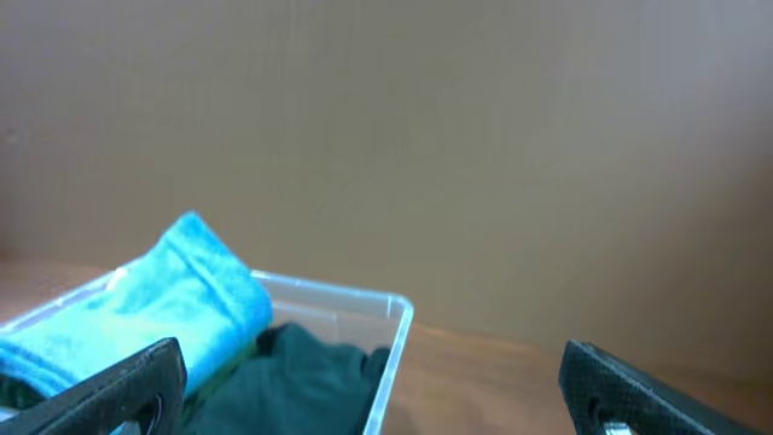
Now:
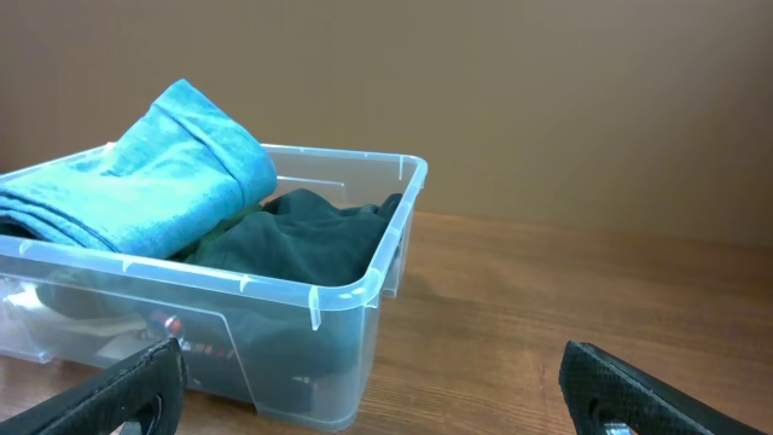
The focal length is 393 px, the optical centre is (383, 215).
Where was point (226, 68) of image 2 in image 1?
[231, 184]
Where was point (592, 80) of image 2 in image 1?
[565, 220]
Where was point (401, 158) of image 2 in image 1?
[389, 300]
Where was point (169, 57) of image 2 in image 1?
[179, 171]
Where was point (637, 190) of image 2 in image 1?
[609, 317]
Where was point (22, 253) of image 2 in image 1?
out of view
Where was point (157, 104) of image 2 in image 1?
[167, 239]
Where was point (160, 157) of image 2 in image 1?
[166, 295]
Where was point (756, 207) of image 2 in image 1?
[718, 339]
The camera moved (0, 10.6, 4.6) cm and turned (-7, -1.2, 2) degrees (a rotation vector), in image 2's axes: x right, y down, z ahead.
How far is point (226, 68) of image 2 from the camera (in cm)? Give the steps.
In image 1: (231, 184)
Lens distortion: small
Corrected for the turn = (231, 184) rotated by (7, 1.2, -2) degrees = (236, 141)
Parallax in y = 141 - 68 = 73 px
Pixels from centre = 141 - 215 = -74 px
Depth = (focal length * move down - pixels from centre * move ahead) / parallax = (393 * 10.6 - (-74) * 4.6) / 73 = (4165.8 - (-340.4)) / 73 = 4506.2 / 73 = 61.7 cm
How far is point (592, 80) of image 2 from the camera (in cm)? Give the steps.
In image 1: (565, 220)
Lens distortion: small
Corrected for the turn = (565, 220) rotated by (7, 1.2, -2) degrees = (576, 165)
Parallax in y = 165 - 80 = 85 px
Pixels from centre = 165 - 215 = -50 px
Depth = (focal length * move down - pixels from centre * move ahead) / parallax = (393 * 10.6 - (-50) * 4.6) / 85 = (4165.8 - (-230)) / 85 = 4395.8 / 85 = 51.7 cm
